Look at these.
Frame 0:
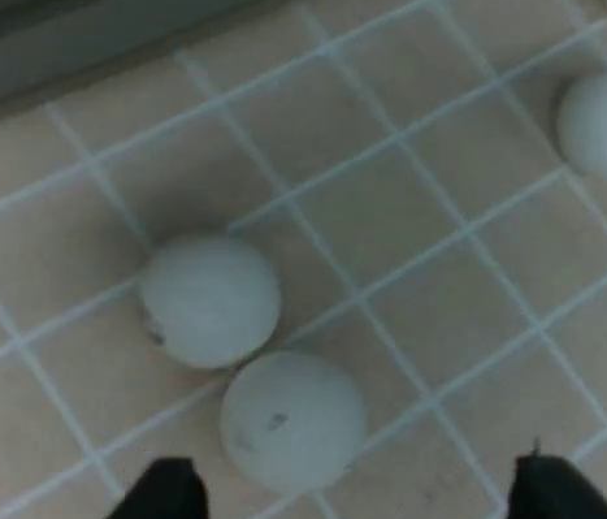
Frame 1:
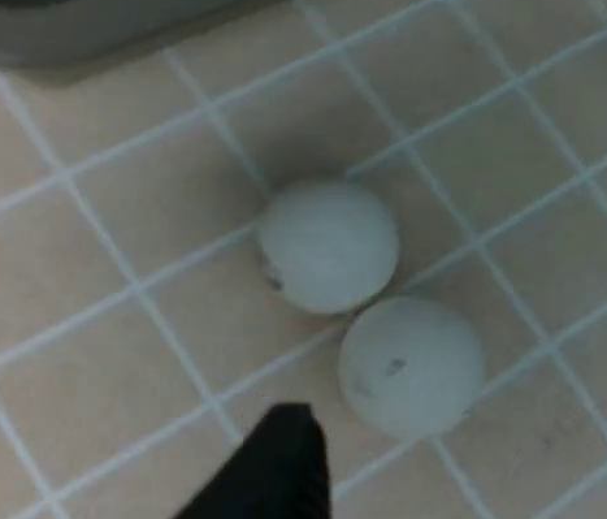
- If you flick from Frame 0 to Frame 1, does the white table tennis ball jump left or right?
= right
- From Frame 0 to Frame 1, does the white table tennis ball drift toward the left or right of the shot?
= right
